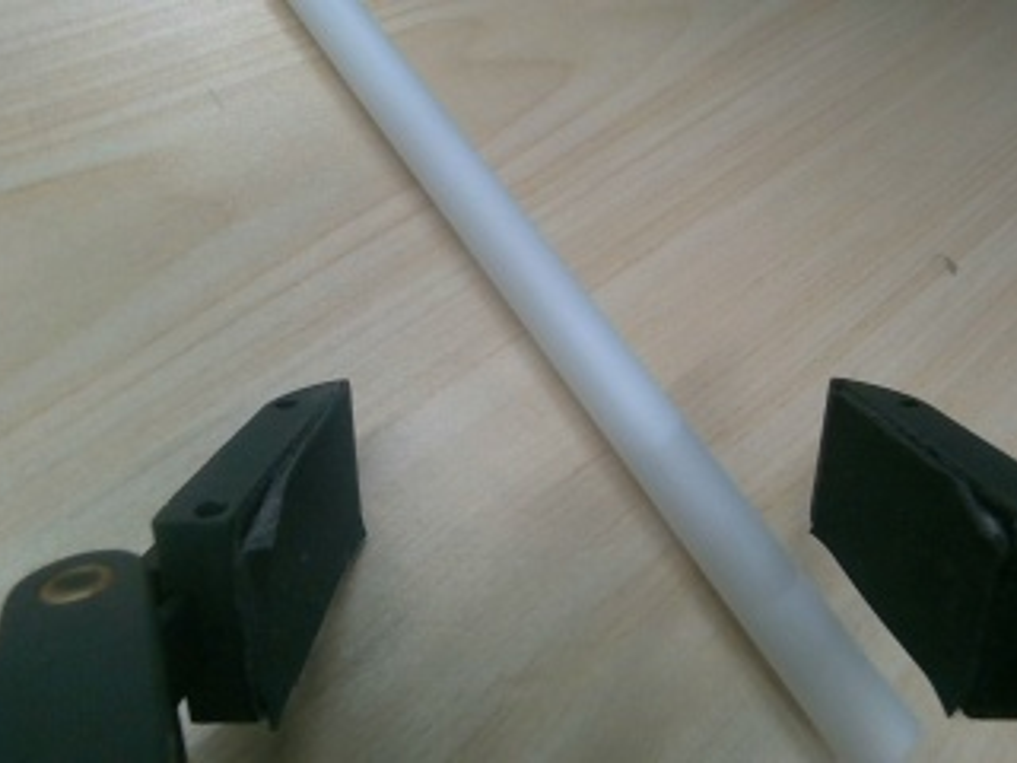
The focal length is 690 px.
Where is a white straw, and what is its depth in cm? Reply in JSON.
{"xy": [866, 723], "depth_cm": 9.6}
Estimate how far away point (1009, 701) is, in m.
0.07
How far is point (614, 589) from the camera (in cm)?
10.9
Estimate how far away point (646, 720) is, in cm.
10.2
